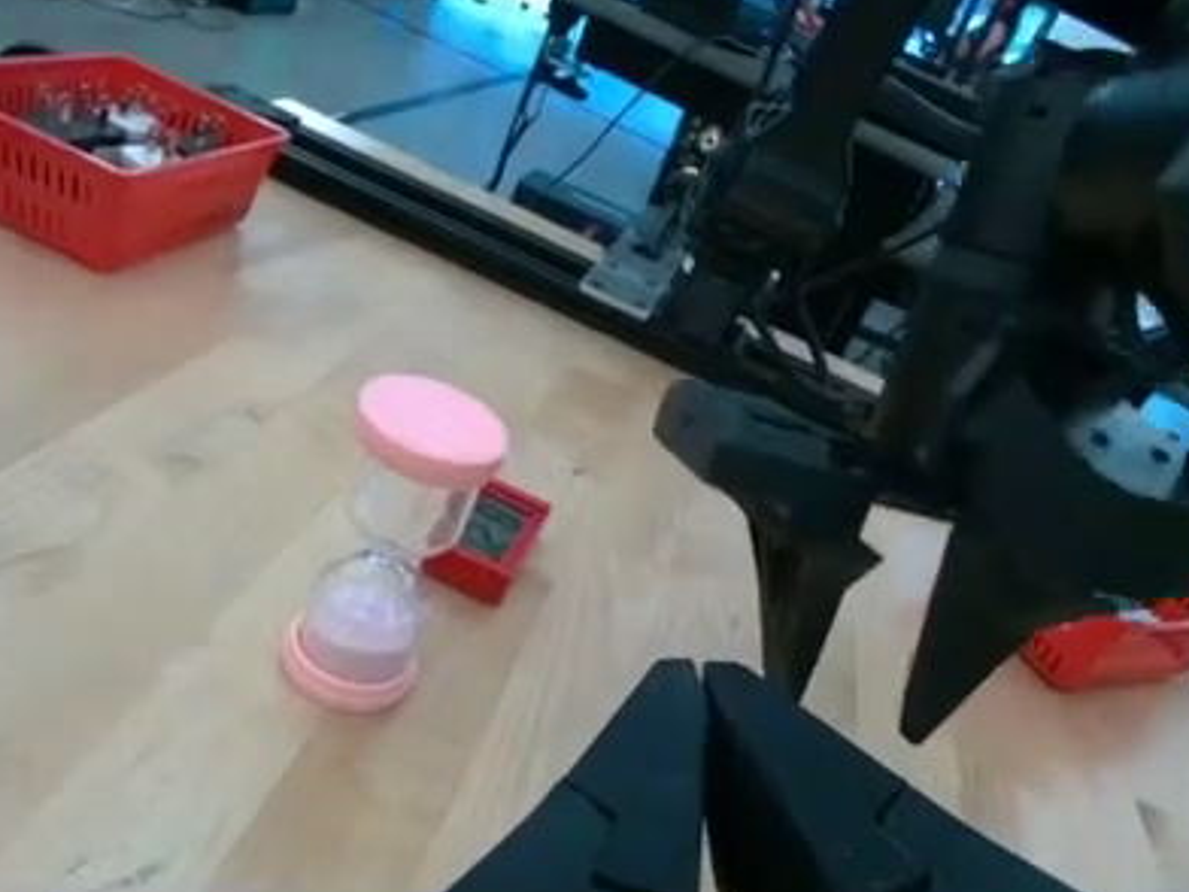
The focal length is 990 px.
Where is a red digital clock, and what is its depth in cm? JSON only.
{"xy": [480, 562], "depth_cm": 37.3}
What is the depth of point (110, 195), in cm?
43.9
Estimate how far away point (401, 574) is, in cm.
30.8
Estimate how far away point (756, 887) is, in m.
0.081
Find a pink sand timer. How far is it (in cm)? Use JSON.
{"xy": [432, 435], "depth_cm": 26.8}
